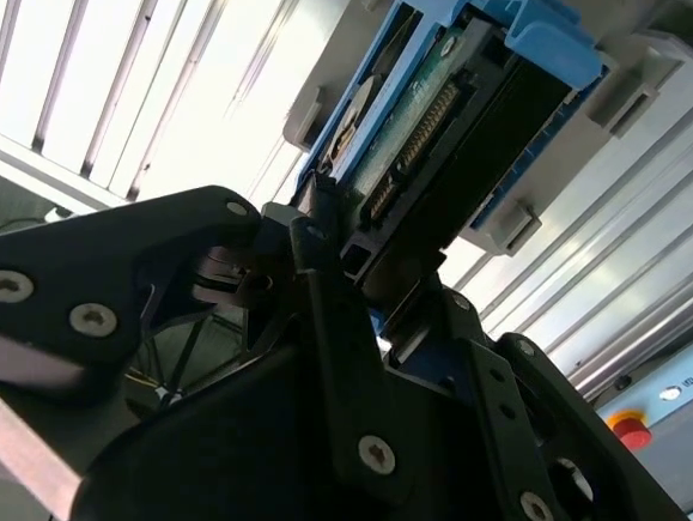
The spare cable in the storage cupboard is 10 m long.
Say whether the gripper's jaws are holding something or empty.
Holding something
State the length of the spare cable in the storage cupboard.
10 m
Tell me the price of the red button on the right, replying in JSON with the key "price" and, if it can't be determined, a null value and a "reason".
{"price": null, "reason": "The photo doesn't show what the button costs."}
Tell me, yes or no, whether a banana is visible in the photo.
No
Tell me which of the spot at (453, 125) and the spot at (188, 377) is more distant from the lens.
The spot at (188, 377)
